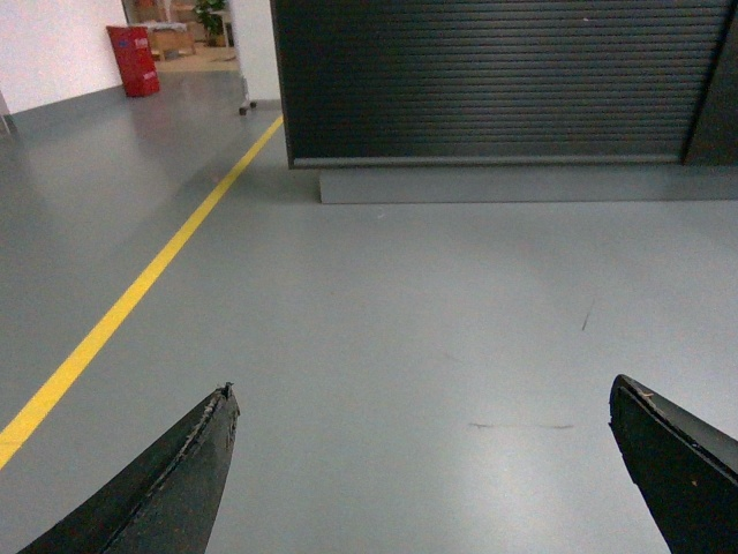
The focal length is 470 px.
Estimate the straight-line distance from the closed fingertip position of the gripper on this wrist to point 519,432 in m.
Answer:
0.784

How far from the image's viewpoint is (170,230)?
1512 millimetres

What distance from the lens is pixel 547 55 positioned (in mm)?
1393

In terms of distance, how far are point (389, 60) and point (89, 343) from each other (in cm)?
112.3

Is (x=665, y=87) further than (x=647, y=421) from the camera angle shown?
Yes

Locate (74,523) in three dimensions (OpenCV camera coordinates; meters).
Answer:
(-0.044, 0.034, 0.066)

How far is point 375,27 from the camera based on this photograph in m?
1.355

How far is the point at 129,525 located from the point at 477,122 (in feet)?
5.160

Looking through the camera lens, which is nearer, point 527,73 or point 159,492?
point 159,492

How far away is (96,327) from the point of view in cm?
106.9

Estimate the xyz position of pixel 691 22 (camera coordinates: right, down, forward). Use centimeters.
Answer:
(91.3, -77.6, 135.2)

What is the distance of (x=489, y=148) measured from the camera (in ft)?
5.030

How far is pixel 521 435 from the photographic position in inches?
31.59

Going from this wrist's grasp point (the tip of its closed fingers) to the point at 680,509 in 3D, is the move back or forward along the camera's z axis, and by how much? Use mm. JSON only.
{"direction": "back", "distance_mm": 21}

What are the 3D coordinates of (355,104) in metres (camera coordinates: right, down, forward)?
(-0.079, -0.577, 1.466)

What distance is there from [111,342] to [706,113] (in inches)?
72.34

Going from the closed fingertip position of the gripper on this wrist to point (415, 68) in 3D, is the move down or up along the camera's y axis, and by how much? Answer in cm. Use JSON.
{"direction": "up", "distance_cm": 68.9}

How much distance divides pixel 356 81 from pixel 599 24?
2.403 feet

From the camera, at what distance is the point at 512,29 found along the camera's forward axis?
1.356 meters

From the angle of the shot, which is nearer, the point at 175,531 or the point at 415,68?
the point at 175,531

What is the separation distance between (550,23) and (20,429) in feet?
5.350

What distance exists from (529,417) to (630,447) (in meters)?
0.805

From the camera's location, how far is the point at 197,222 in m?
1.567

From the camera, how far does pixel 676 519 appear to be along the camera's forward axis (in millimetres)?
81

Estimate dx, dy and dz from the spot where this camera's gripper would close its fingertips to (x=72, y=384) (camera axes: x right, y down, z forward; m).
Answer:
(-0.625, 0.176, 0.814)
